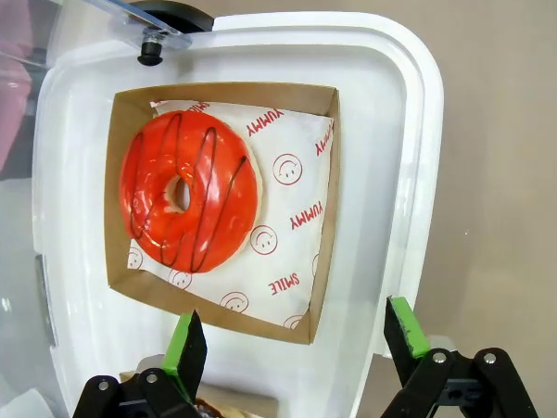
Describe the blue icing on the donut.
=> The donut's icing isn't blue; it is a glossy red-orange with dark drizzled lines.
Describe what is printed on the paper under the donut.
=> The white paper is printed with red smiley faces and the words "YUMMY" and "SMILE".
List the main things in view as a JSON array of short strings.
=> ["donut", "cardboard tray", "printed paper liner", "white plastic tray", "gripper fingers"]
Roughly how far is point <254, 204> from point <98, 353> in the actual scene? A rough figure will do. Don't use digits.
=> Nine inches
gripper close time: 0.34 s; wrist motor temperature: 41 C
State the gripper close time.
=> 0.34 s
